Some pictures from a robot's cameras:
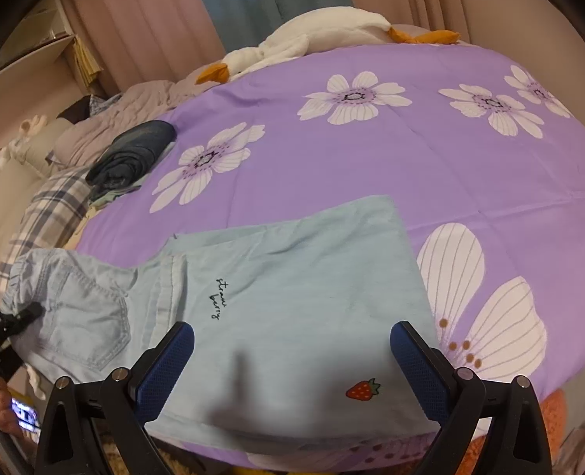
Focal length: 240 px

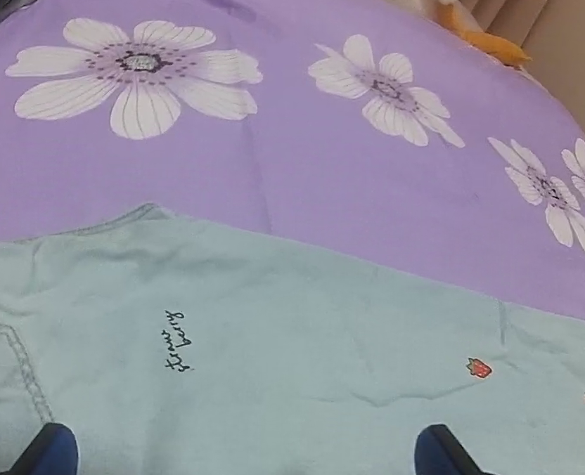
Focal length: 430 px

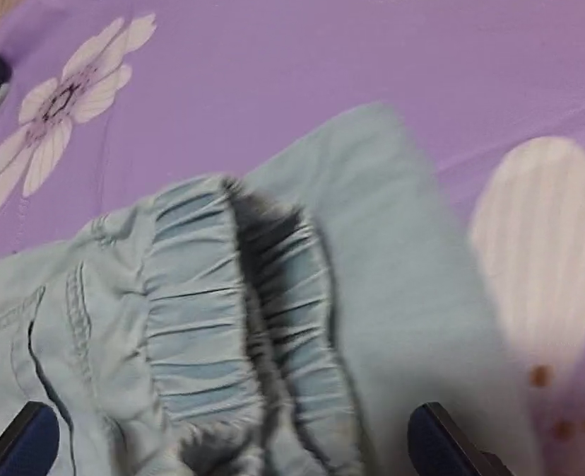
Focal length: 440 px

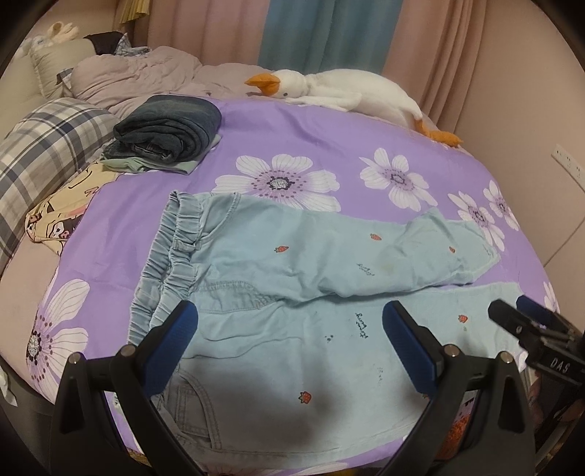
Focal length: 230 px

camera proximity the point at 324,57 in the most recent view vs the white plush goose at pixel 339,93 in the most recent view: the white plush goose at pixel 339,93 in the most recent view
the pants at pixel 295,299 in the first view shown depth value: 0.17 metres
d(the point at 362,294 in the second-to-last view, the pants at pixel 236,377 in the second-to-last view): 0.05 metres
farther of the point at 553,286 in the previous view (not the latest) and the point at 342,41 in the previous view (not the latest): the point at 342,41 in the previous view (not the latest)
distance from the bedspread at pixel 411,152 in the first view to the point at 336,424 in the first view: 0.29 metres
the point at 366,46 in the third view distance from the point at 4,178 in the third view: 0.34 metres
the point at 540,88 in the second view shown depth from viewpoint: 0.86 metres
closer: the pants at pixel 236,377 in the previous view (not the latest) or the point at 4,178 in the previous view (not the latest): the pants at pixel 236,377 in the previous view (not the latest)
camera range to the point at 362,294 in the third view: 0.14 metres
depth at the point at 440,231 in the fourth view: 0.34 metres
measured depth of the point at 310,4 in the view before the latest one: 0.27 metres
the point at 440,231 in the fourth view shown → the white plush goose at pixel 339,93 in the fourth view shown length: 0.61 metres
